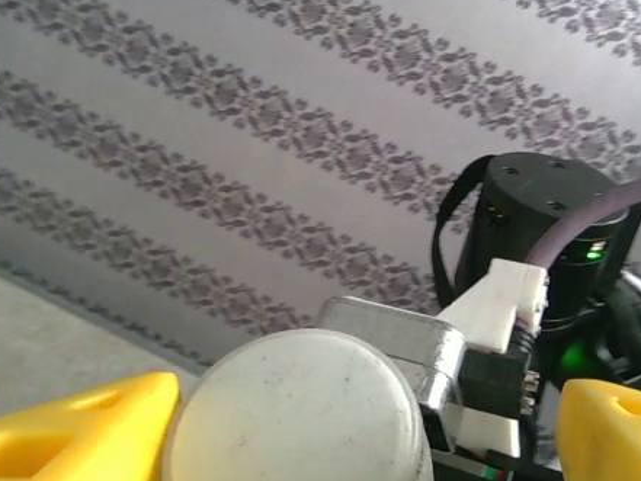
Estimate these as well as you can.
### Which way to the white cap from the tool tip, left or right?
Left.

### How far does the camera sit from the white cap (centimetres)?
8.2 centimeters.

